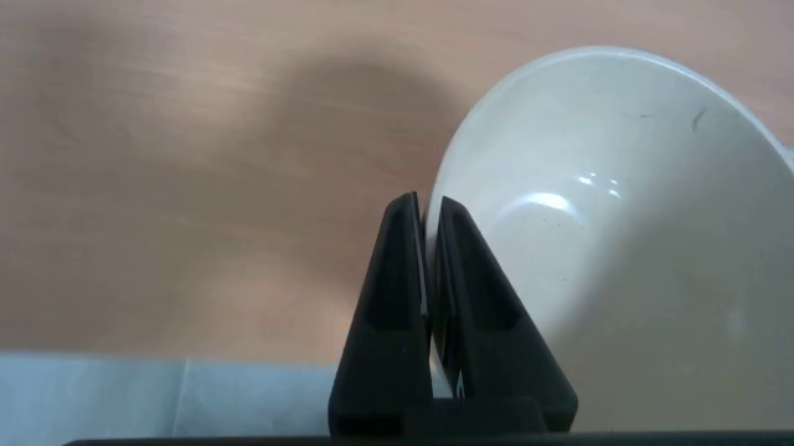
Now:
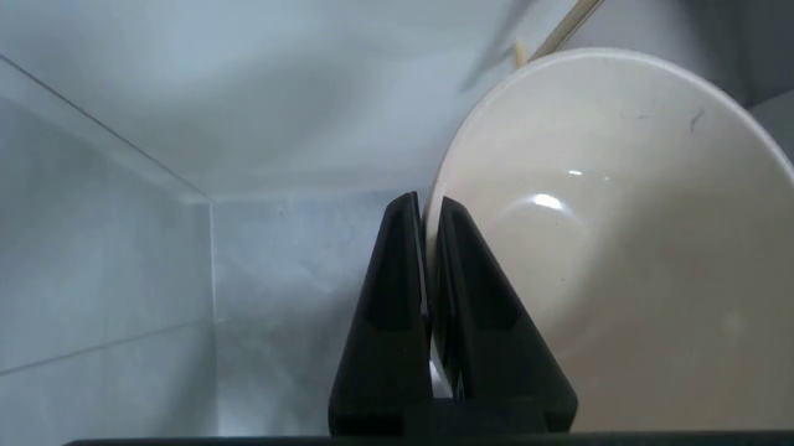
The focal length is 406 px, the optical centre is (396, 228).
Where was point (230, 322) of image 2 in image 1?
out of view
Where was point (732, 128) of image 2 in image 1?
moved
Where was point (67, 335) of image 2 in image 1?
out of view
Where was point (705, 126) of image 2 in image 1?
moved
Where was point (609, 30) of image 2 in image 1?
hidden
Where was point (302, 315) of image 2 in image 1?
out of view
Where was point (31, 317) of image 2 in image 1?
out of view
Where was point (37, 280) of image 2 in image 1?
out of view
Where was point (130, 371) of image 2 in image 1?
out of view
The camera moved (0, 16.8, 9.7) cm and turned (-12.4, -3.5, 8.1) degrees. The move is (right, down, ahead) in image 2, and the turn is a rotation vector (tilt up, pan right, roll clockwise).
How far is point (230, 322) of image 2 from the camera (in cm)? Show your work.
In image 1: out of view, so can't triangulate
Depth by eye ≈ 77.3 cm
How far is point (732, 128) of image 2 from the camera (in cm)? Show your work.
In image 1: it moved, so can't triangulate
Depth by eye ≈ 13.1 cm
